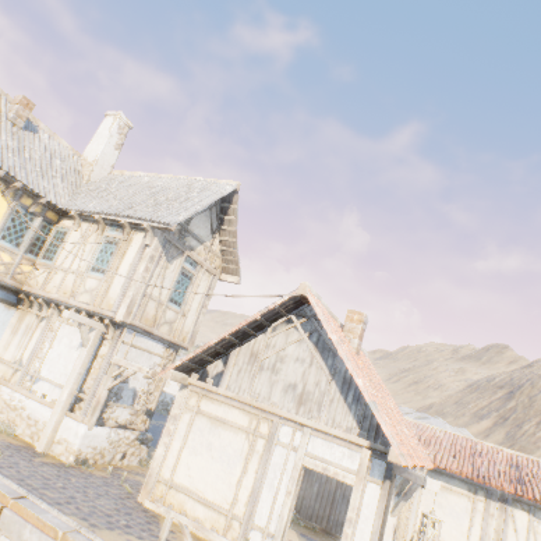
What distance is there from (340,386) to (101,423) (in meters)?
7.53

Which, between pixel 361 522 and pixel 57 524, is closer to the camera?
pixel 57 524

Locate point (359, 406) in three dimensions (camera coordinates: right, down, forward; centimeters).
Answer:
(195, 299, 1009)

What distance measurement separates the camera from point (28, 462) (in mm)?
11309

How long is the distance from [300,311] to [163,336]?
5.69 metres

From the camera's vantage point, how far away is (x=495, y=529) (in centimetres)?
1598

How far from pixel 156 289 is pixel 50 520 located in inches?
288

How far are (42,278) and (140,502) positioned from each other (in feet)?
26.1

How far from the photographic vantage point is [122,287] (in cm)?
1348

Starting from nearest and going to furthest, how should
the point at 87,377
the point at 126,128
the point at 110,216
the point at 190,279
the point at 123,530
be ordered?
1. the point at 123,530
2. the point at 87,377
3. the point at 110,216
4. the point at 190,279
5. the point at 126,128

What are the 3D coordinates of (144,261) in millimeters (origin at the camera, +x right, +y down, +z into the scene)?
(-3911, -305, 13730)

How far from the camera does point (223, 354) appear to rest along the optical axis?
11790 mm

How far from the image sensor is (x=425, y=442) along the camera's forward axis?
60.4ft

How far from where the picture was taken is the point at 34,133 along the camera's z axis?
16.0 metres

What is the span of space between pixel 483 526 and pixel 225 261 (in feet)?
43.0

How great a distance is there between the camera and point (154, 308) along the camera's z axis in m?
14.4

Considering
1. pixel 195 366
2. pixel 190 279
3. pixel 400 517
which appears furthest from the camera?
pixel 190 279

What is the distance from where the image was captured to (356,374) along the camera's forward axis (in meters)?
9.62

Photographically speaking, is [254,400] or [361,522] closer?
[361,522]

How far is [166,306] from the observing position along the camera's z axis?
1488 centimetres

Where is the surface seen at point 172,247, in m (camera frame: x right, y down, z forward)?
(-3.25, -0.78, 14.62)

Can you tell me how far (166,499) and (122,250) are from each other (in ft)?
23.7
